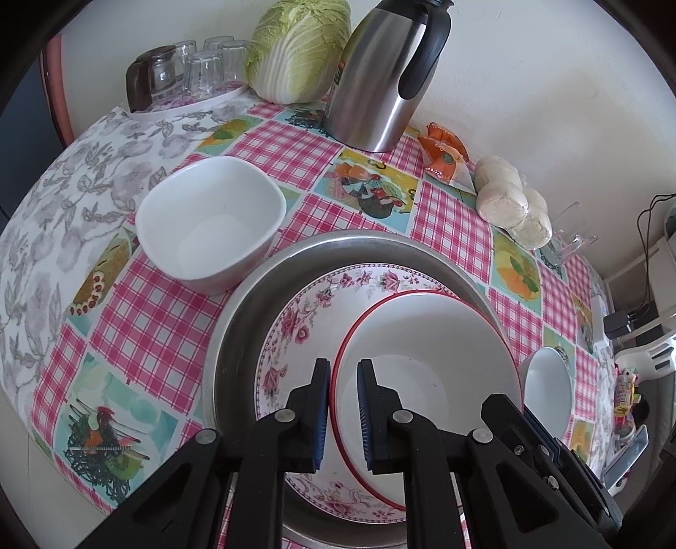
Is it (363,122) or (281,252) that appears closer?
(281,252)

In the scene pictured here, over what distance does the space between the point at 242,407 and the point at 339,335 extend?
85 mm

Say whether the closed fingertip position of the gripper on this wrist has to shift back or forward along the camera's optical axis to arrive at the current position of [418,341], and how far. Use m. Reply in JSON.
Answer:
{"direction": "forward", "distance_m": 0.033}

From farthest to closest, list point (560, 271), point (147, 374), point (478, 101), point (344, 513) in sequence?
point (560, 271) > point (478, 101) > point (147, 374) > point (344, 513)

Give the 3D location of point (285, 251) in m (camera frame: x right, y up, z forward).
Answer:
(-0.038, 0.031, 0.169)

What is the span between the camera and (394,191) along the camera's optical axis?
309 mm

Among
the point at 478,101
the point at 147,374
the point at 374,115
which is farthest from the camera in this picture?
the point at 478,101

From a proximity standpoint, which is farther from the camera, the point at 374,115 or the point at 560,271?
the point at 560,271

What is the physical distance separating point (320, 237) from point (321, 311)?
5.3 centimetres

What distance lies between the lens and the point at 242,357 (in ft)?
0.458

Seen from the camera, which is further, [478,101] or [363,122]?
[478,101]

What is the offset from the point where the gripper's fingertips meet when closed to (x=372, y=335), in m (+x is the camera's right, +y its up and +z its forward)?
(0.018, 0.013, 0.017)

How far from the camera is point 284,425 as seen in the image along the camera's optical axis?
73 mm

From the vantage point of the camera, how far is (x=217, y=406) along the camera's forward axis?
0.395 feet

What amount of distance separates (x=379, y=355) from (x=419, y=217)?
204 mm

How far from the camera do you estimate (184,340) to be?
0.590 feet

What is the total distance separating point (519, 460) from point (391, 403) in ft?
0.168

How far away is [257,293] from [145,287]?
0.420 feet

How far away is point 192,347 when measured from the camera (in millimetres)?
180

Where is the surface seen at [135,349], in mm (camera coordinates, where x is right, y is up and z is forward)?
(-172, -43, 163)

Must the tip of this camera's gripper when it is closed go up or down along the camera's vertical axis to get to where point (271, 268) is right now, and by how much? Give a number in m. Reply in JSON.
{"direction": "up", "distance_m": 0.053}

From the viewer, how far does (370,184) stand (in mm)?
301

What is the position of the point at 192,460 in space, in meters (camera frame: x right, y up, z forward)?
(-0.043, -0.047, 0.054)

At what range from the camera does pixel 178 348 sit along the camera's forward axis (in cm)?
17.6

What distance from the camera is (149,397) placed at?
0.154m

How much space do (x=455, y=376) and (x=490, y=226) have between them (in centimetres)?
28.9

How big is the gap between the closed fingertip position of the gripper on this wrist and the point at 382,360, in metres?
0.047
